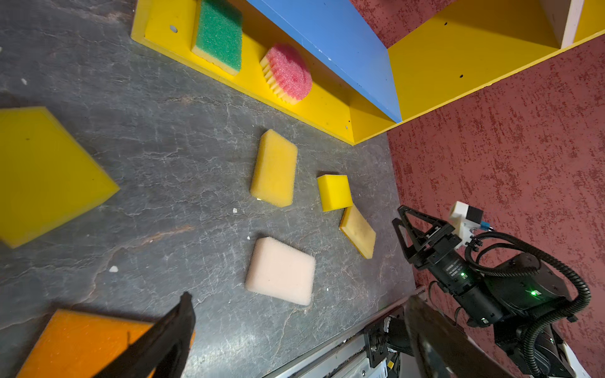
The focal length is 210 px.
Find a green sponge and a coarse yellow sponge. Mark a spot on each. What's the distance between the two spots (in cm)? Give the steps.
Green sponge: at (217, 32), depth ~ 32.5 cm
Coarse yellow sponge: at (335, 191), depth ~ 45.6 cm
Offset across the image ~ 30.4 cm
Depth offset = 45.6 - 32.5 = 13.1 cm
Total distance = sqrt(offset across the image**2 + depth offset**2) = sqrt(30.4**2 + 13.1**2) = 33.1 cm
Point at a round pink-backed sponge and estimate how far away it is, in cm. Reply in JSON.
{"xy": [288, 75], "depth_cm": 39.6}
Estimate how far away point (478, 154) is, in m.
0.673
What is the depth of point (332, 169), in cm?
51.4
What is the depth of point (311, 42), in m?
0.294
